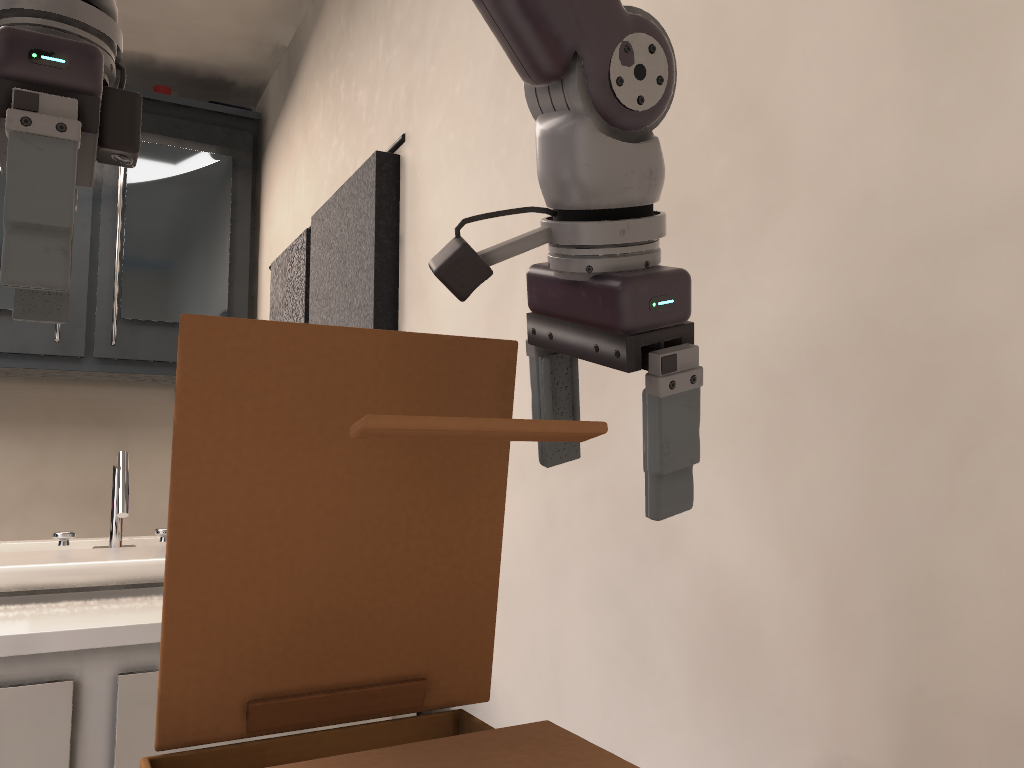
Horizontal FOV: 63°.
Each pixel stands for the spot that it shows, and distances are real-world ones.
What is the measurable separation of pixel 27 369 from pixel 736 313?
2.845m

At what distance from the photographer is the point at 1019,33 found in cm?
66.2

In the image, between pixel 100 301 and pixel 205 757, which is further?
pixel 100 301

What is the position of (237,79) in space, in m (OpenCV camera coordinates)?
(-1.152, -1.278, 3.472)

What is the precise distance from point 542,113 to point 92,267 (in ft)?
10.070

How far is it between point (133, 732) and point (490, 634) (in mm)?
935

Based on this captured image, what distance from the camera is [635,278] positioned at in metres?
0.427

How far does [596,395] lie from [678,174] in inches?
12.67

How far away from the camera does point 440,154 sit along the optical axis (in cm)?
171.6

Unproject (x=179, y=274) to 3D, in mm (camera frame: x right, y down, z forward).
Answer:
(-1277, -420, 3176)

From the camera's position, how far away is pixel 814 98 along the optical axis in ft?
2.772

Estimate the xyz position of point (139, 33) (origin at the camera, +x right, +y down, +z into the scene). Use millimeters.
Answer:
(-1398, -1315, 3104)

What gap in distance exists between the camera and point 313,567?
0.528 meters

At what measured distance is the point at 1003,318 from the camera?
2.175ft

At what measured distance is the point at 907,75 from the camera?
751 mm

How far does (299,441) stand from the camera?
0.518 metres

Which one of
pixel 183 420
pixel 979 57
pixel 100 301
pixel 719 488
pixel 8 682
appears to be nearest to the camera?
pixel 183 420

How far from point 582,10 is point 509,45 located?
41 mm

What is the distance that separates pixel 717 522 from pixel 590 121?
2.066 ft

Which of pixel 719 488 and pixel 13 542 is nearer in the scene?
pixel 719 488

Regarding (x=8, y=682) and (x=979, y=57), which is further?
(x=8, y=682)

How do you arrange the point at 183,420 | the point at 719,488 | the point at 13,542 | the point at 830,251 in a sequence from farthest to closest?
the point at 13,542 > the point at 719,488 > the point at 830,251 > the point at 183,420

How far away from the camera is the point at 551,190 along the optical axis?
1.449 feet
